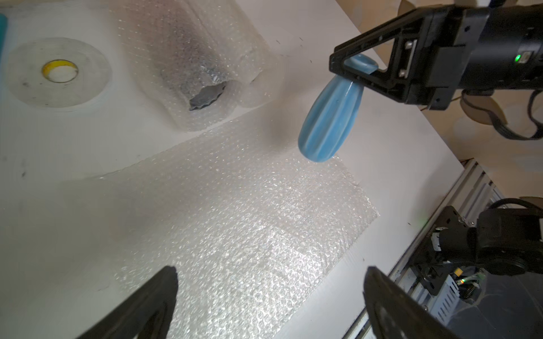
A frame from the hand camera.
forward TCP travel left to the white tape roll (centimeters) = 25.7
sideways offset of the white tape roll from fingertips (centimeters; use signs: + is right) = -32.5
